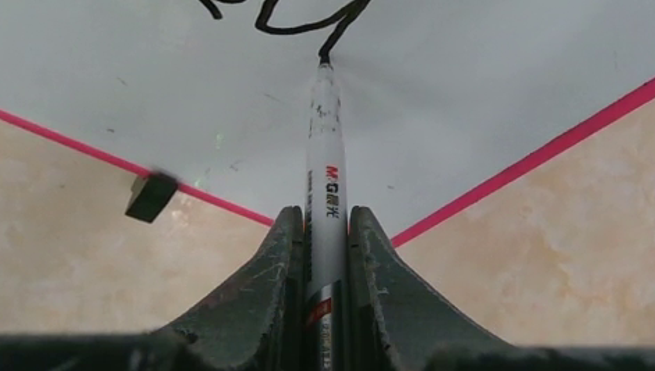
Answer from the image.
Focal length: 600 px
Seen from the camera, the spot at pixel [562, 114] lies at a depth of 178 millimeters.
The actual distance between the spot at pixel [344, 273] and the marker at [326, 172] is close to 49 millimeters.
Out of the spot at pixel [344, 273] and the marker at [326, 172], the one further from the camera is the marker at [326, 172].
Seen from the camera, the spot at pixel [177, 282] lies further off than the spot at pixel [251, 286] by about 225 millimeters.
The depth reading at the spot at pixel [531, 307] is 367 millimeters.
